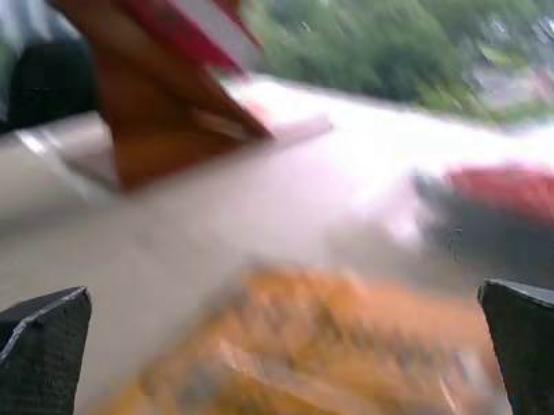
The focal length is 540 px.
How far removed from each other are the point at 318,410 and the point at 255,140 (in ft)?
1.310

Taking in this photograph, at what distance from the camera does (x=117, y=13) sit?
1.609ft

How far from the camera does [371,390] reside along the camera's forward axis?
0.205 meters

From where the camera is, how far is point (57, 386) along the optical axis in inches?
3.15

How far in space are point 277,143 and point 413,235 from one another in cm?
24.5

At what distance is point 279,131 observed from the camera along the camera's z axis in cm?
58.1

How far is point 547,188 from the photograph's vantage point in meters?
0.323

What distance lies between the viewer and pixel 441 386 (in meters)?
0.208

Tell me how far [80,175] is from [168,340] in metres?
0.294

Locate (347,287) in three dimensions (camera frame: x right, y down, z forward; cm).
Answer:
(3.5, 4.1, 27.7)

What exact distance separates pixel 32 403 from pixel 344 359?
16.5 cm

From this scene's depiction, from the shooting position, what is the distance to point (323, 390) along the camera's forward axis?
0.205 m

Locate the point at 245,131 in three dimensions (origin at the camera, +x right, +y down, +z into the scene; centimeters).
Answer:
(-3.4, -8.0, 58.0)

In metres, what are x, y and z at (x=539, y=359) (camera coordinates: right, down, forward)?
(0.040, 0.023, 0.084)

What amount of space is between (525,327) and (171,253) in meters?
0.287

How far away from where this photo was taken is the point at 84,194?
0.458 m

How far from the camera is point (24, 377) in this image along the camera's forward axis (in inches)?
2.78
